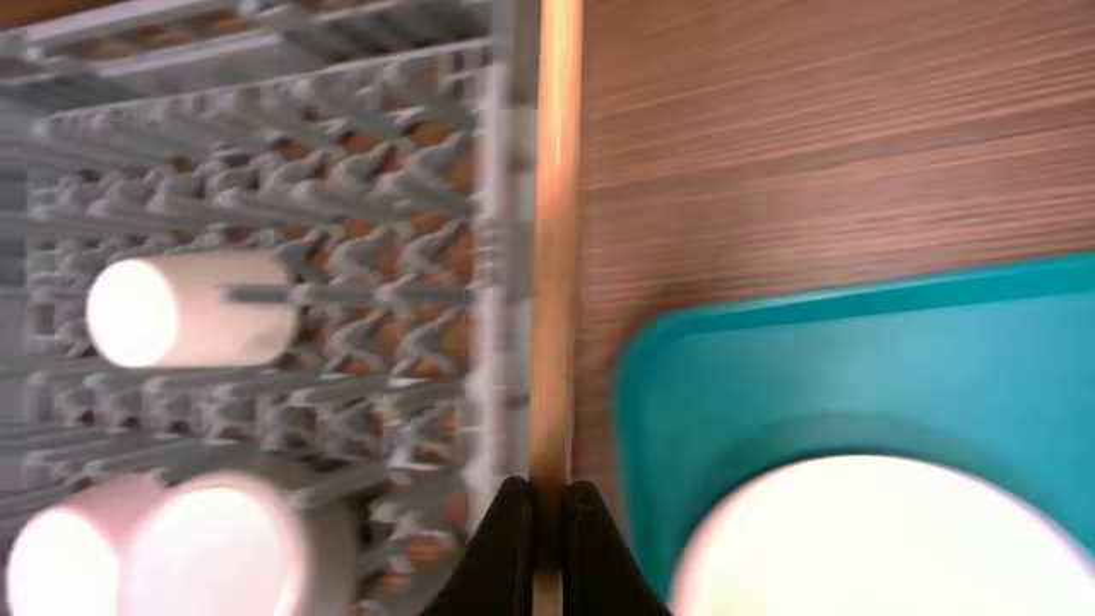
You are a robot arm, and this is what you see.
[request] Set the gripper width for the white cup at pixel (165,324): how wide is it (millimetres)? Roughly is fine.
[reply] It's about 63 millimeters across.
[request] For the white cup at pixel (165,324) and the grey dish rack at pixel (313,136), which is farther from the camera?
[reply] The grey dish rack sits farther back.
